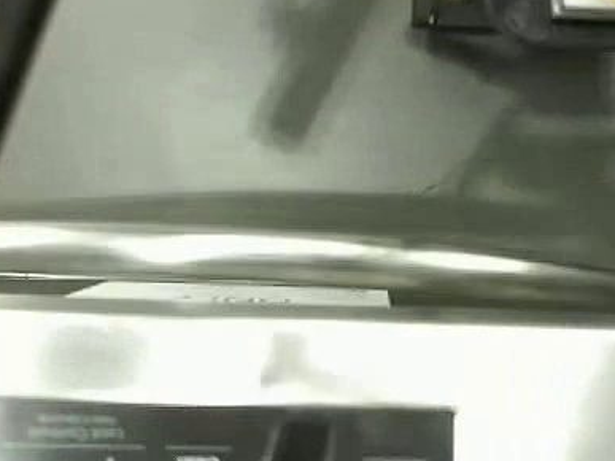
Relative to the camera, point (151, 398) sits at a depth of 0.38 meters.
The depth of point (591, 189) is 1.23 meters.
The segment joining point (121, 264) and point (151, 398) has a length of 0.11 meters.
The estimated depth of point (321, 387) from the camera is 0.38 meters.
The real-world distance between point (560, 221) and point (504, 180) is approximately 0.07 meters.
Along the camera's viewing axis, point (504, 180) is 1.24 meters out.
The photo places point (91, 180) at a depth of 1.26 meters.
